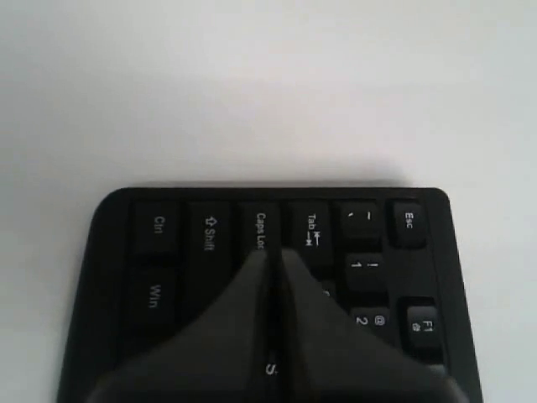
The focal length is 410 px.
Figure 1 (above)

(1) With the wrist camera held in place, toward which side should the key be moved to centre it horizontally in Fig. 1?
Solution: Right
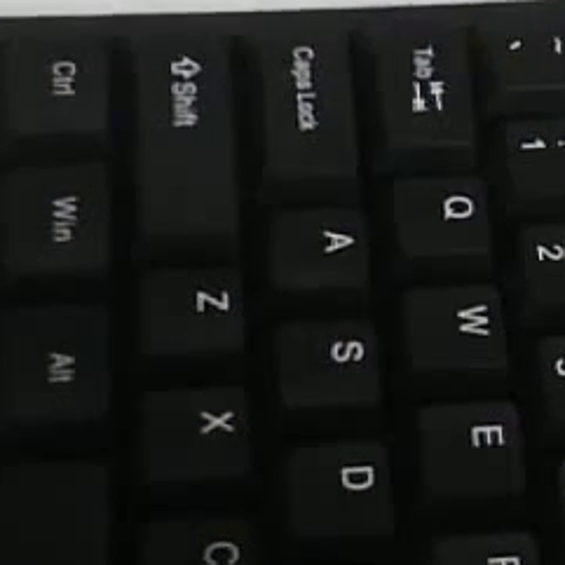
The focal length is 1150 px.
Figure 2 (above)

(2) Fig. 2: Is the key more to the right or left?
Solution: Left
